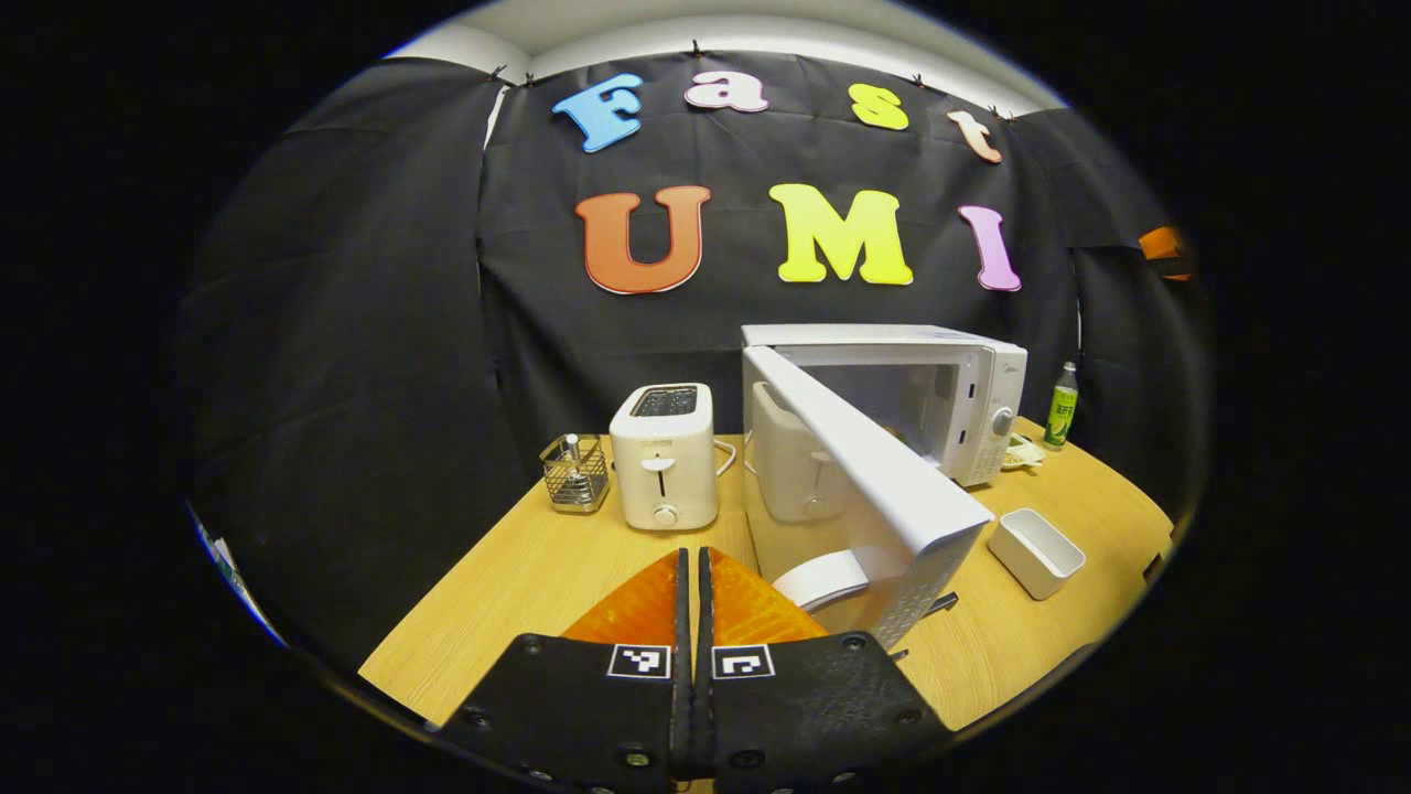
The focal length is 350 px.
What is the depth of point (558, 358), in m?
0.728
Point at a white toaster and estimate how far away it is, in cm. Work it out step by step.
Pixel: (664, 422)
Endpoints: (614, 460), (713, 454)
Size in pixels = √((713 - 614)² + (460 - 454)²) = 99 px
Actual size ≈ 11.0 cm
Distance from the camera = focal length · actual size / size in pixels = 350 · 11.0 / 99 = 38.9 cm
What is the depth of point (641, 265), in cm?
69.3
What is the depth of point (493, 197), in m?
0.605
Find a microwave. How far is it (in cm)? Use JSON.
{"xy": [879, 400], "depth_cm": 54.4}
